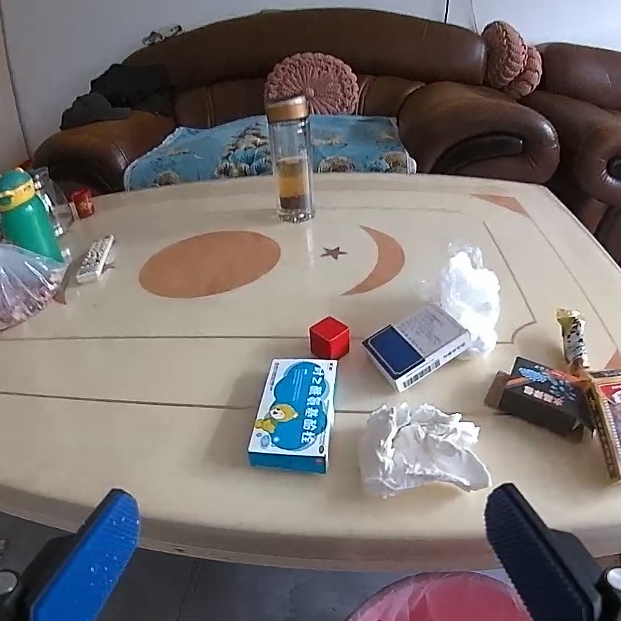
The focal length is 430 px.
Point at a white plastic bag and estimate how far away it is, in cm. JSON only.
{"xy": [469, 291], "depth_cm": 41.0}
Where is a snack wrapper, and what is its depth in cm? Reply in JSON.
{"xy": [572, 336], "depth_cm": 38.8}
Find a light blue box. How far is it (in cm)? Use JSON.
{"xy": [295, 414], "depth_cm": 34.5}
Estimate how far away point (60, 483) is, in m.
0.327
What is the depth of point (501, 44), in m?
1.282
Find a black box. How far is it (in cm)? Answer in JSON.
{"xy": [539, 393], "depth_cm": 33.5}
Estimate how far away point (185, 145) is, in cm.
132.0
